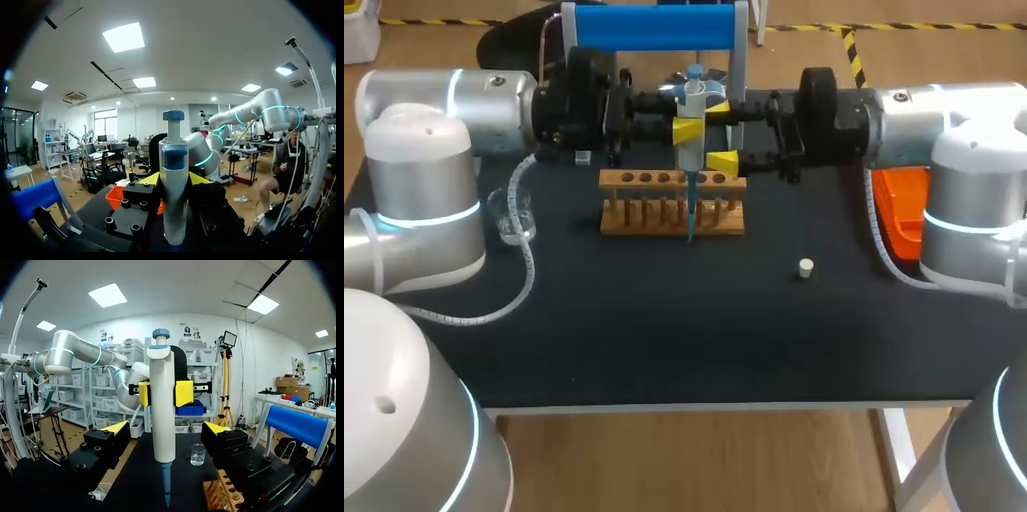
Point (115,323) vs point (137,458): is the first one nearer the camera? Format: JSON Answer: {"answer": false}
Point (67,393) vs point (186,297): is the first one nearer the camera? Format: JSON Answer: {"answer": false}
Tell me the distance between point (160,322) and point (137,458). Measure in m. Format: JSON Answer: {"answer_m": 2.55}
Depth reading at point (259,340), in m? Format: JSON Answer: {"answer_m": 2.20}
Depth reading at point (255,326), in m? Format: JSON Answer: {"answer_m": 2.19}
How far back from the lens is point (160,322), in m? Format: JSON Answer: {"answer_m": 2.31}
Distance between point (186,297) and point (255,326) please
Measure in m. Format: JSON Answer: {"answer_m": 2.06}
What's the distance between point (259,340) and point (115,323), in m? Format: JSON Answer: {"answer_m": 3.72}
